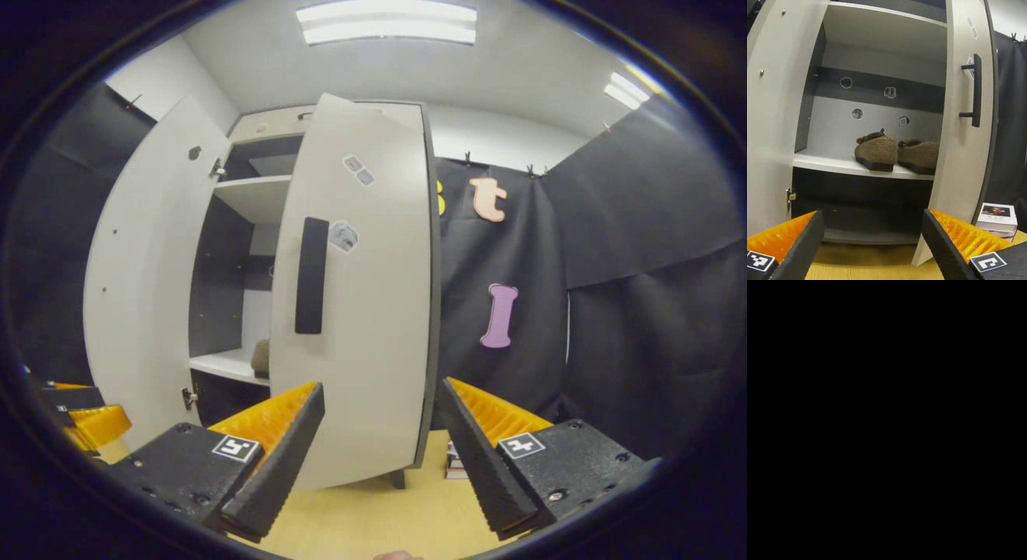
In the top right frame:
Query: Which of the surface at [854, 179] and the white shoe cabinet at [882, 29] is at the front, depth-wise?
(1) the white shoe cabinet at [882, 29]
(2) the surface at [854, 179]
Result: 1
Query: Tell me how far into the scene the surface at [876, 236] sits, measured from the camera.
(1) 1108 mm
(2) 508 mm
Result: 2
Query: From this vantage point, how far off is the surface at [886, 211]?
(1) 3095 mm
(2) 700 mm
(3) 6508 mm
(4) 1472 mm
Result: 2
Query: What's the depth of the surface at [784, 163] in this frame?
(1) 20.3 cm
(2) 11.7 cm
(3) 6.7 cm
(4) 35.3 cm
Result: 4
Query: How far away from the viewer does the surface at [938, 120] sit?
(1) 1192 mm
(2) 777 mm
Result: 2
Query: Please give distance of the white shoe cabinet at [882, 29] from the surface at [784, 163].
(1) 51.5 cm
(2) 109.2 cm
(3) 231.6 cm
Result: 1
